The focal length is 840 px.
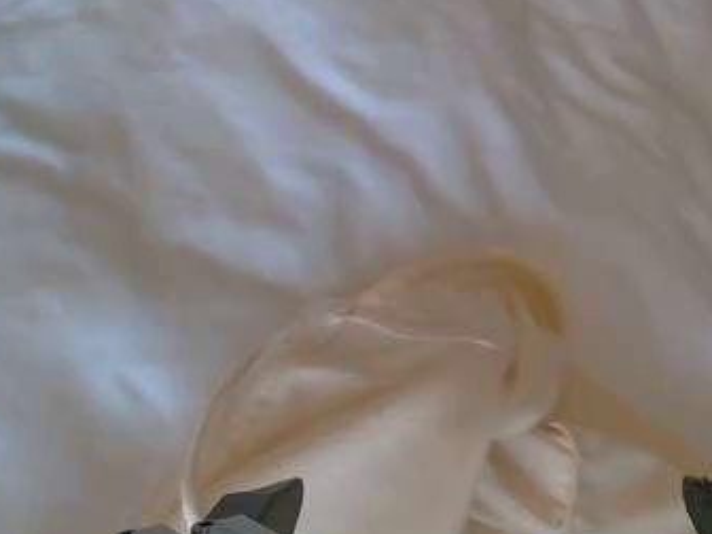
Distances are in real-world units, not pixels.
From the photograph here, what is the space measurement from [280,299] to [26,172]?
0.394ft

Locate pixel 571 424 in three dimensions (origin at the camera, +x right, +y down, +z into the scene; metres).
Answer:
(0.105, 0.077, 0.396)

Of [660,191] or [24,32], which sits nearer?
[24,32]

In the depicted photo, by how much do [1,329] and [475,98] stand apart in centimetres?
29.1

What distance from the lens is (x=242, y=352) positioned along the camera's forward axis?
0.360 metres

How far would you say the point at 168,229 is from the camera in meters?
0.384

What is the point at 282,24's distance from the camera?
48.2cm

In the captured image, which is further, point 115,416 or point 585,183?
point 585,183

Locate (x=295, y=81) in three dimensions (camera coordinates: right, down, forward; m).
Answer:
(-0.031, -0.100, 0.462)

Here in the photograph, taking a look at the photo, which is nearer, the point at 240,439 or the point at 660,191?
the point at 240,439

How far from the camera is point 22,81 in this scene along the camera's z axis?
0.411 metres

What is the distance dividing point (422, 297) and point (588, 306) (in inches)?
4.42

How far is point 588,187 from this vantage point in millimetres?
492

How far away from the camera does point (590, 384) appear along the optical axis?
1.387 feet

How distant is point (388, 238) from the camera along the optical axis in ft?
1.394

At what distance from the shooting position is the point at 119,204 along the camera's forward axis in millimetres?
383

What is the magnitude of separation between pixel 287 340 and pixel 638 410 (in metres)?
0.192

